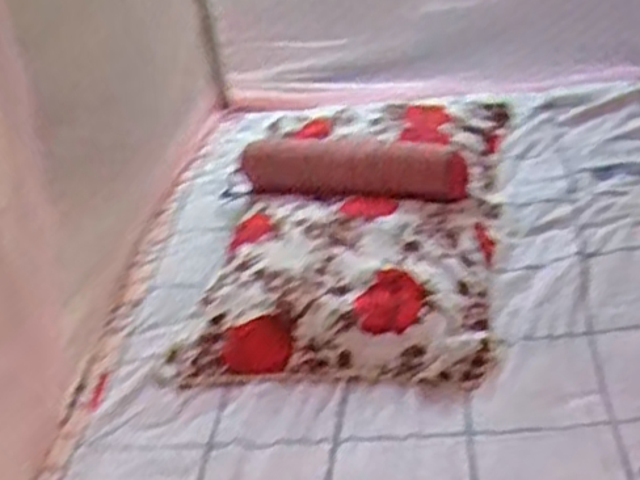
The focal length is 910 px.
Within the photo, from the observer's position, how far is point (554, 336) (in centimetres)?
108.5

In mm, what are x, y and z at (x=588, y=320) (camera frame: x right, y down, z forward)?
(327, 98, 1099)

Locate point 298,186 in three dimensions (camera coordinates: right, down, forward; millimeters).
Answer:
(-32, -79, 1354)

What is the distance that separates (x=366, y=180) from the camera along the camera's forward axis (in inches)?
50.55

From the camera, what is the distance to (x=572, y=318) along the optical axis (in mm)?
1101

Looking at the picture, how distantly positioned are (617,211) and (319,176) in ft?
1.406

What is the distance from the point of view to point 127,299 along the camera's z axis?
128.2cm

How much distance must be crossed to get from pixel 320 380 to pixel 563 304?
1.028ft

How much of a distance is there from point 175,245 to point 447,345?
0.498m

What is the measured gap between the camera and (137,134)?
1.678m

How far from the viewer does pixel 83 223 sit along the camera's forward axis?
172.5 cm

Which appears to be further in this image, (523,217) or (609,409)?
(523,217)

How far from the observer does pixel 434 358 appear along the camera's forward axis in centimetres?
104.7

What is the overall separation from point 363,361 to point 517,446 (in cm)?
21.0

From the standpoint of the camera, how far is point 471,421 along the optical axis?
98.4 centimetres

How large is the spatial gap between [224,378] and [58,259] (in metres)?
0.745

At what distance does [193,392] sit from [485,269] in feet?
1.314

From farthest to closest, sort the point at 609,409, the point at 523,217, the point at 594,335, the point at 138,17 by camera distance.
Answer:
the point at 138,17
the point at 523,217
the point at 594,335
the point at 609,409

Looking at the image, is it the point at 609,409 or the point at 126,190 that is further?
the point at 126,190

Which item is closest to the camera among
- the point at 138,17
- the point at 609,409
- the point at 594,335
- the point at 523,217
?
the point at 609,409

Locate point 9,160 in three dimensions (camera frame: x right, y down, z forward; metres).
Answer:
(-0.567, -0.145, 1.696)

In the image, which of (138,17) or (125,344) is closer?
(125,344)

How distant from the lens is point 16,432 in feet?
5.527
